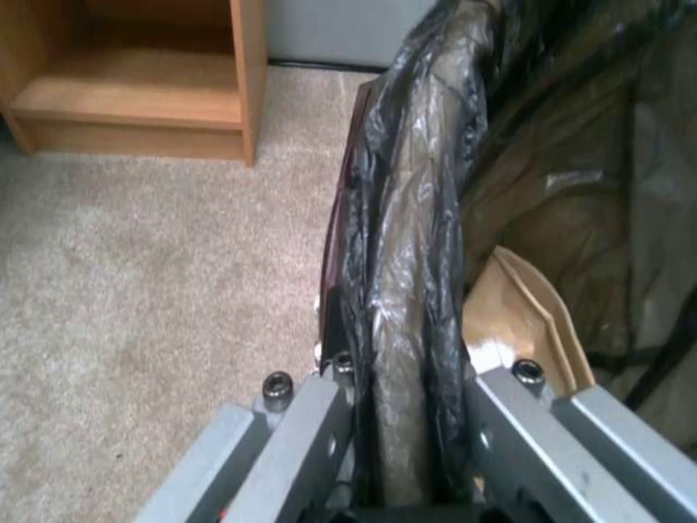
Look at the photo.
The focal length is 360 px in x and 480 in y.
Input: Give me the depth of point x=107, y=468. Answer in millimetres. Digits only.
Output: 367
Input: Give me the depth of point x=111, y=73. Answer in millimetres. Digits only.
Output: 658
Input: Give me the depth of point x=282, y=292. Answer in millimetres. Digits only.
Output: 511
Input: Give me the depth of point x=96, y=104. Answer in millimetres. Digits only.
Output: 605
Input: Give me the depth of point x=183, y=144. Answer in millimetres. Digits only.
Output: 641
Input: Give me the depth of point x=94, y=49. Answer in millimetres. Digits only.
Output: 697
